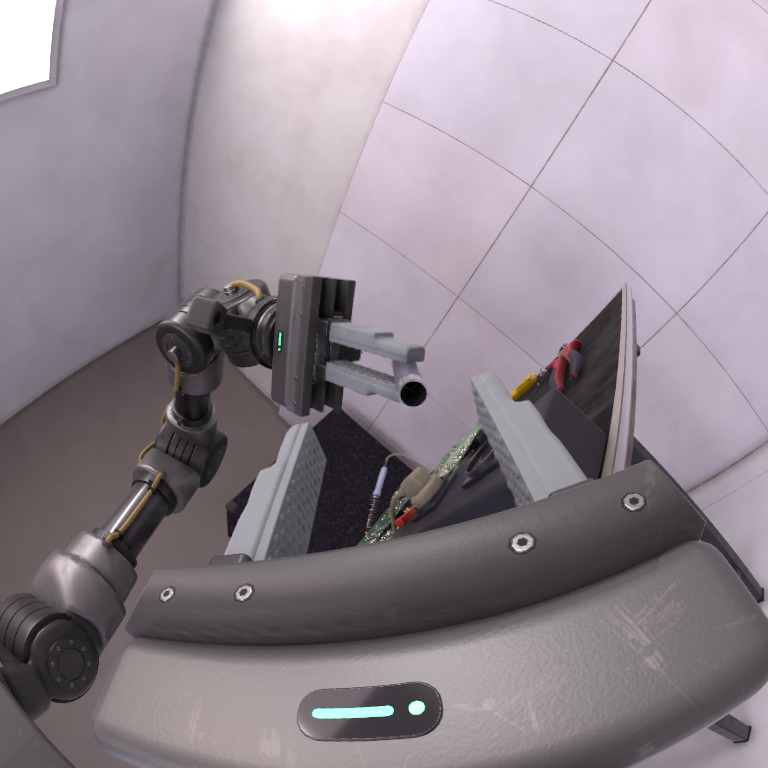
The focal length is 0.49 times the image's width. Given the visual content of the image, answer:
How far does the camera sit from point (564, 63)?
578 millimetres

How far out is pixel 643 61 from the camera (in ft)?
1.54

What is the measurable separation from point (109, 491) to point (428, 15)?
2321mm

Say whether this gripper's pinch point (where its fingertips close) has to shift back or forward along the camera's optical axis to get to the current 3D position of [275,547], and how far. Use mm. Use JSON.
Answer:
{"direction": "back", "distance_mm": 60}

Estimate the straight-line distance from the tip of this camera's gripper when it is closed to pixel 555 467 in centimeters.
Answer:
7.8

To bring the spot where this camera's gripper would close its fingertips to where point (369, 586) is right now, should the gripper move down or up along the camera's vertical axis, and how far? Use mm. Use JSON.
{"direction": "down", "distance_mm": 18}

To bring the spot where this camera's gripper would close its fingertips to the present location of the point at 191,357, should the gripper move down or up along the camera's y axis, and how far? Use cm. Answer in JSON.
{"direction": "up", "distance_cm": 4.4}

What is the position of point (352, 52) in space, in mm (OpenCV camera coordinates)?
(-98, -1027, 841)

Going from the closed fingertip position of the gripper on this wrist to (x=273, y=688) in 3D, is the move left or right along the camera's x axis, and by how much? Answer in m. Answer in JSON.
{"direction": "left", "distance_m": 0.020}

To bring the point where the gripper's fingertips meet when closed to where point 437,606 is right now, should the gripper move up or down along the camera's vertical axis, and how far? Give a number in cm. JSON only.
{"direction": "down", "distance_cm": 1.8}

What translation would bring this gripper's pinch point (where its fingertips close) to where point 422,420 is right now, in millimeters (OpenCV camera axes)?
(150, 132, 1345)

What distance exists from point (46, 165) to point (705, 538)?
231.2 cm

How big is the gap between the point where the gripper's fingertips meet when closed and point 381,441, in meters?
1.60

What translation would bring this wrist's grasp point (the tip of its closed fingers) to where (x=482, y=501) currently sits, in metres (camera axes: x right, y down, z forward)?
(0.059, 0.061, 0.077)

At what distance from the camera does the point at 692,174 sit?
555mm

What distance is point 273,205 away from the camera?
136.6cm

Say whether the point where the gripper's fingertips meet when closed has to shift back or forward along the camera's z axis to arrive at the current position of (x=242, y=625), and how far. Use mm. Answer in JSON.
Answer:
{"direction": "back", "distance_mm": 100}

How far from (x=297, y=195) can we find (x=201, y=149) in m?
0.70

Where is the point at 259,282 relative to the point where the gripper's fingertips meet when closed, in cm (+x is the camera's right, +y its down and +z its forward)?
(-13.2, -11.9, 20.8)

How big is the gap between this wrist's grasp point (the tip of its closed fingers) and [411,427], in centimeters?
141.9
